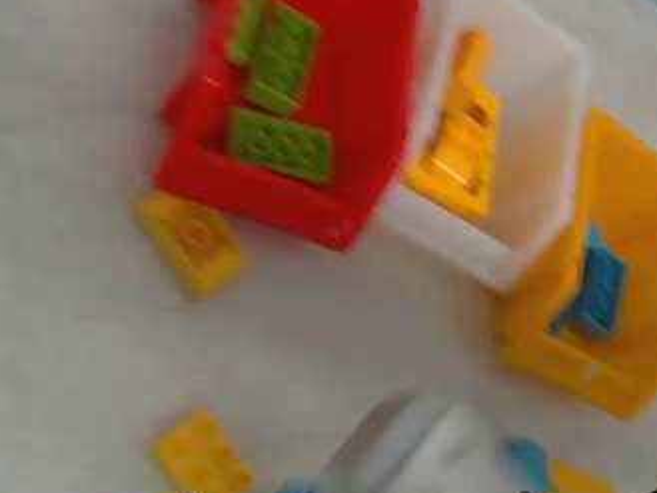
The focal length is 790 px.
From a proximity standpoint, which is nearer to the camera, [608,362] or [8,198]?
[8,198]

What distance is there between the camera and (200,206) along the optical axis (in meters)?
0.420

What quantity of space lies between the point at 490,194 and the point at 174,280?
9.55 inches

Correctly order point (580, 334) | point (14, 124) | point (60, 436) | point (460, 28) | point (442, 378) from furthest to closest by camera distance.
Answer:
point (580, 334)
point (460, 28)
point (442, 378)
point (14, 124)
point (60, 436)

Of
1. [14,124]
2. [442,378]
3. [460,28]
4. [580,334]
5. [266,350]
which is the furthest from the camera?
[580,334]

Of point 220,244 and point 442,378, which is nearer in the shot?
point 220,244

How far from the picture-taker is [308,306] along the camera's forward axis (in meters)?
0.463

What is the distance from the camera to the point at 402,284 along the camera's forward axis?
0.503m

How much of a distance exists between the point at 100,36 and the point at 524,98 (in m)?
0.299

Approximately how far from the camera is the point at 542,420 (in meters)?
0.533

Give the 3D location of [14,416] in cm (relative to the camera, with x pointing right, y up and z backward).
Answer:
(-14.5, -7.8, -36.7)

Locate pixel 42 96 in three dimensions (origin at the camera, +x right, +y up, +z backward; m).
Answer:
(-0.150, 0.079, -0.416)

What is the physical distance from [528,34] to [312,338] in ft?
0.849

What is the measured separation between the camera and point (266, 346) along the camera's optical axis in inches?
17.40

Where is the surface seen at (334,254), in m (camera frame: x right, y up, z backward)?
(0.004, -0.005, -0.483)

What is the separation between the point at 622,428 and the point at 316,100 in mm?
326

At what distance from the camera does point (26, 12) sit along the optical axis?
0.424 meters

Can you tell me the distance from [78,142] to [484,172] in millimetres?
255

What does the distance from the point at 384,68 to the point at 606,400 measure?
26.7 centimetres

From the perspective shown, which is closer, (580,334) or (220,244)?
(220,244)

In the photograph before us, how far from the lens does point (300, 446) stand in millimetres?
437

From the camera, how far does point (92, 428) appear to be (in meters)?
0.383

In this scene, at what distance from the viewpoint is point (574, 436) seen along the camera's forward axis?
544 mm
